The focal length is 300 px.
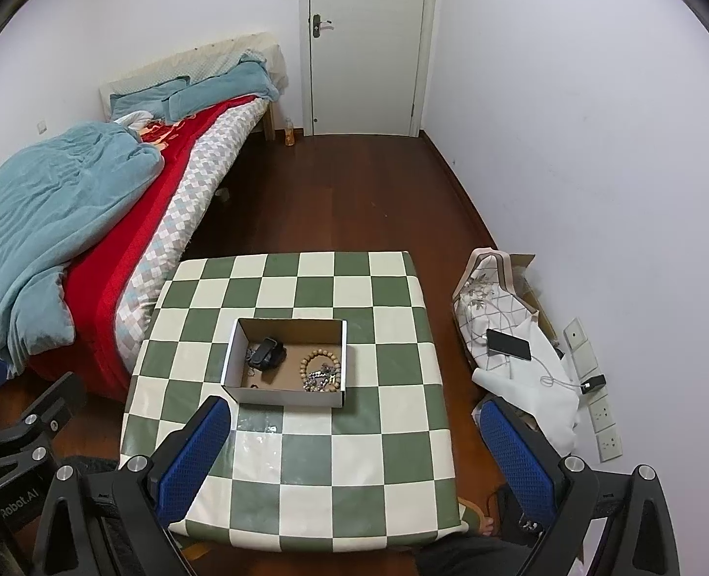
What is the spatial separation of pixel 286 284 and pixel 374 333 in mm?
209

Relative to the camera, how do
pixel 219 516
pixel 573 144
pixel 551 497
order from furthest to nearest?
pixel 573 144 → pixel 219 516 → pixel 551 497

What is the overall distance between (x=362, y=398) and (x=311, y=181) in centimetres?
153.1

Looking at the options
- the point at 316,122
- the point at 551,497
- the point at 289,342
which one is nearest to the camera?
the point at 551,497

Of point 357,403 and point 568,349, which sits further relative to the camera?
point 568,349

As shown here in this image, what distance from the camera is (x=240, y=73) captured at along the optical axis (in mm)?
1552

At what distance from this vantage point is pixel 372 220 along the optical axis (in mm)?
1479

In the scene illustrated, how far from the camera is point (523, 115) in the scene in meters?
0.907

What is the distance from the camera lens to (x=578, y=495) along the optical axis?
0.045 metres

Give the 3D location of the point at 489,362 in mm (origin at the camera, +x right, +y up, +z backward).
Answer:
(385, -207, -782)

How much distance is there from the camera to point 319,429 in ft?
1.379

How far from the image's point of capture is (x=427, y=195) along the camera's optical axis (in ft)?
5.483

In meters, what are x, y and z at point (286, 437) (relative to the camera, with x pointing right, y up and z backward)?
(-0.104, -0.224, -0.409)

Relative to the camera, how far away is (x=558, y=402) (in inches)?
24.15

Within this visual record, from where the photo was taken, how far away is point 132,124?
4.440 ft

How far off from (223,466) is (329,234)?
45.43 inches

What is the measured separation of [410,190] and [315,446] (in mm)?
1568

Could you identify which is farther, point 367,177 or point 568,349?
point 367,177

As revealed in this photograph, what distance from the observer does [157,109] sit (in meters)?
1.498

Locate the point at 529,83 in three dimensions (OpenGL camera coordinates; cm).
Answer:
(65.6, 80.0, -80.8)

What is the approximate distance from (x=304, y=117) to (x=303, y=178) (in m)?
0.767

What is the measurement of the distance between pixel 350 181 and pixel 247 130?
2.205 feet

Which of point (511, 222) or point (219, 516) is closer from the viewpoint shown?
point (219, 516)
